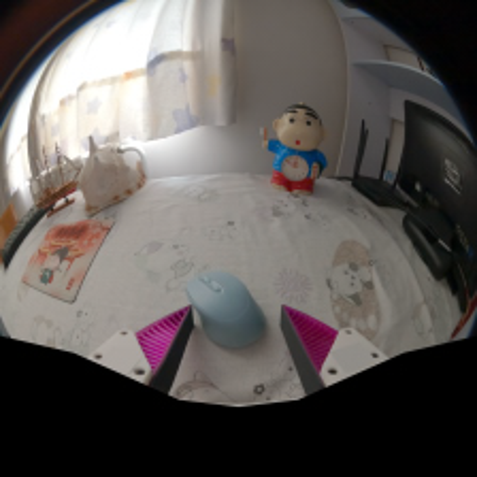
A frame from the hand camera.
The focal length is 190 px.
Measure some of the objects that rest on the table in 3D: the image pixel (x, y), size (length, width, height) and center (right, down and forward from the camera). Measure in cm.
light blue computer mouse: [228, 314]; [8.3, 5.5, 4.1]; [-1.5, 7.6, 18.1] cm

